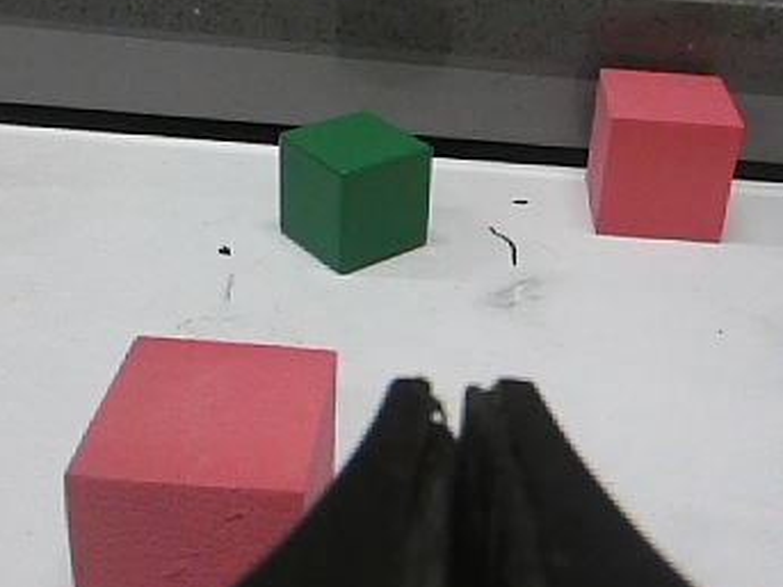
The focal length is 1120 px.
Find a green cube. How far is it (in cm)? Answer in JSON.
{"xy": [352, 174], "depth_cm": 45.6}
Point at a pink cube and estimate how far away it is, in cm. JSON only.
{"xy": [206, 451], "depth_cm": 28.2}
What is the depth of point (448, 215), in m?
0.53
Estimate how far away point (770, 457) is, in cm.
39.0
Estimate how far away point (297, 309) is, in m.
0.45
